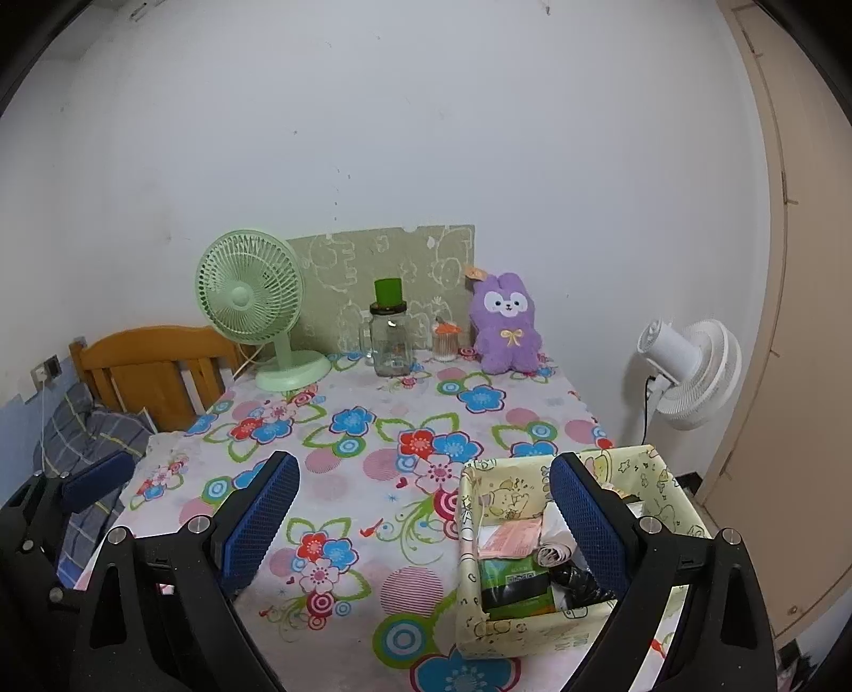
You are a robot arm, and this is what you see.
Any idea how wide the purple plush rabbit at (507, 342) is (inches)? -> 4.6 inches.
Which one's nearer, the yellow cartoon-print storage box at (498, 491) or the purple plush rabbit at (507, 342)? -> The yellow cartoon-print storage box.
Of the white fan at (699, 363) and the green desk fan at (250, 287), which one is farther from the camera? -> The white fan.
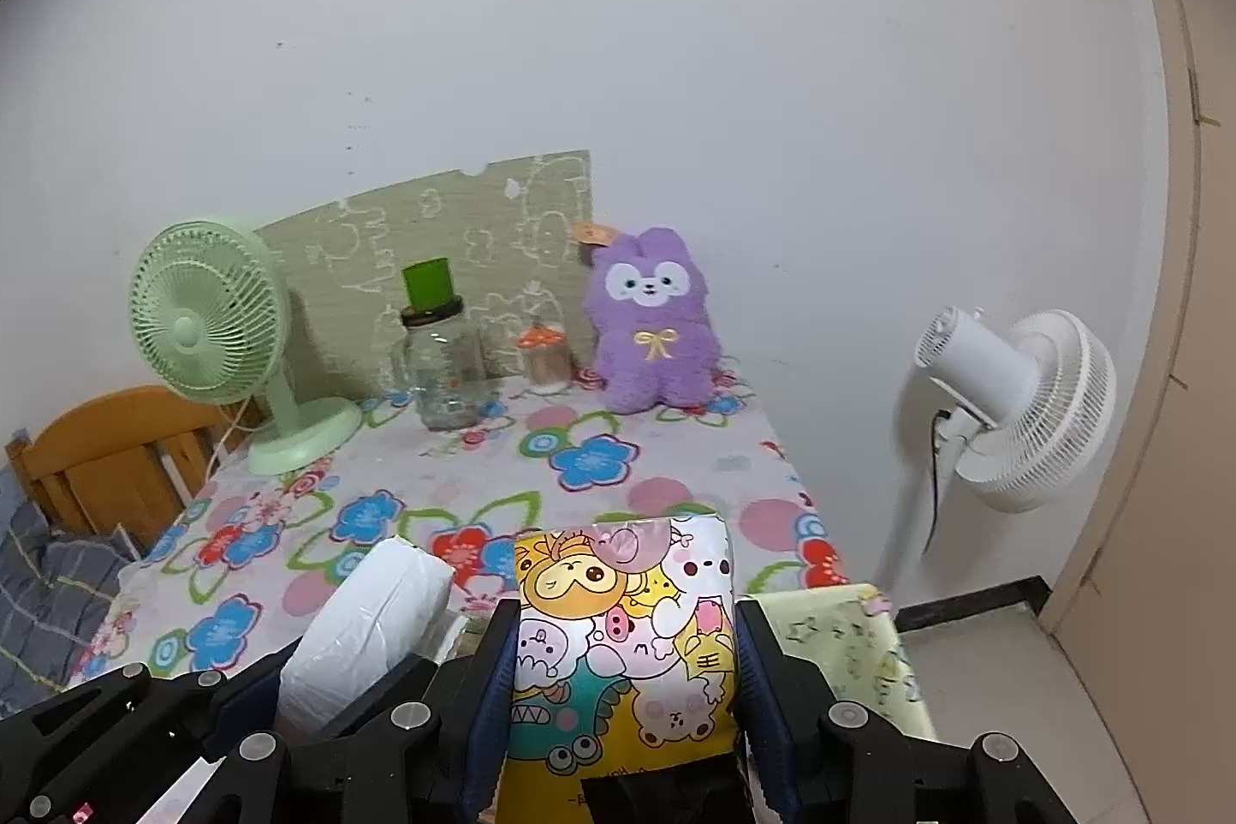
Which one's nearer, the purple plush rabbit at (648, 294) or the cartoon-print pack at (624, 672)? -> The cartoon-print pack.
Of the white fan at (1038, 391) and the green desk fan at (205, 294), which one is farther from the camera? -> The white fan.
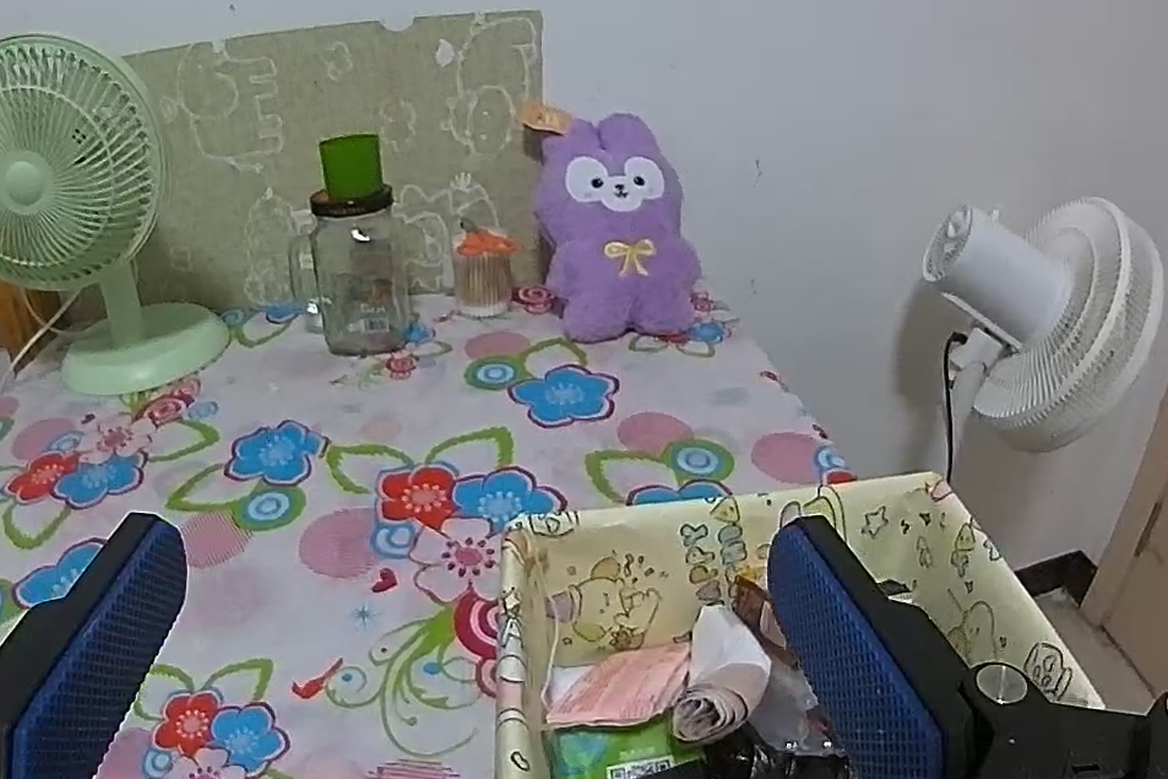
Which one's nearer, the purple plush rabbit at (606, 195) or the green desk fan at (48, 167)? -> The green desk fan.
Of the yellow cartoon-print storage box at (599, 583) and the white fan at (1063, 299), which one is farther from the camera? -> The white fan.
